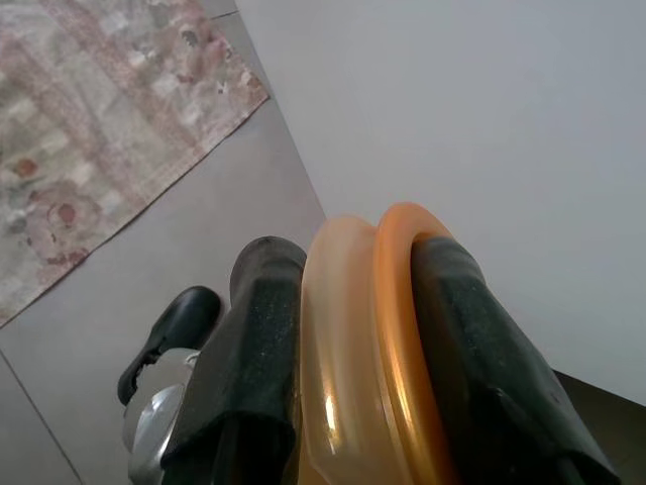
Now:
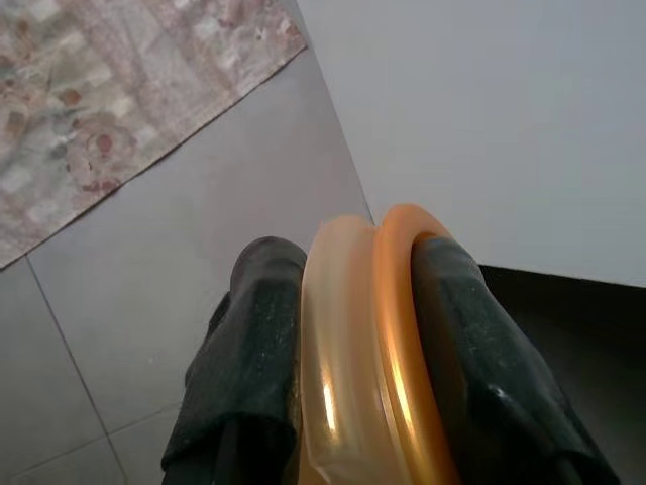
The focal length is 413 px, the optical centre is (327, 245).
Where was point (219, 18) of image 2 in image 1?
[178, 74]
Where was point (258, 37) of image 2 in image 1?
[220, 91]
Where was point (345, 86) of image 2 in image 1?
[312, 140]
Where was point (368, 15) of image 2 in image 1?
[334, 88]
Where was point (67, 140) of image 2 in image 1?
[25, 214]
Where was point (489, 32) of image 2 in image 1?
[456, 141]
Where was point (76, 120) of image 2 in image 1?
[33, 192]
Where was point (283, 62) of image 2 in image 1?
[246, 114]
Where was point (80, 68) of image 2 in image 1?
[33, 136]
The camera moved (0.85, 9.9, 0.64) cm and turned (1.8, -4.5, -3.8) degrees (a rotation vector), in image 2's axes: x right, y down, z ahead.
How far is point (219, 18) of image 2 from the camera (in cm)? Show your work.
In image 1: (178, 74)
Lens distortion: small
With the camera's turn undone = (178, 74) rotated by (-1.8, 4.5, 3.8) degrees = (226, 85)
Shift in y = 85 - 18 = 67 px
Pixels from centre = 85 - 245 = -160 px
Depth = (focal length × move down - pixels from centre × move ahead) / shift = (413 × 9.9 - (-160) × 0.64) / 67 = (4088.7 - (-102.4)) / 67 = 4191.1 / 67 = 62.6 cm
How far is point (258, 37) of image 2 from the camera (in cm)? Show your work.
In image 1: (220, 91)
Lens distortion: small
With the camera's turn undone = (220, 91) rotated by (-1.8, 4.5, 3.8) degrees = (265, 102)
Shift in y = 102 - 37 = 65 px
Pixels from centre = 102 - 245 = -143 px
Depth = (focal length × move down - pixels from centre × move ahead) / shift = (413 × 9.9 - (-143) × 0.64) / 65 = (4088.7 - (-91.52)) / 65 = 4180.22 / 65 = 64.3 cm
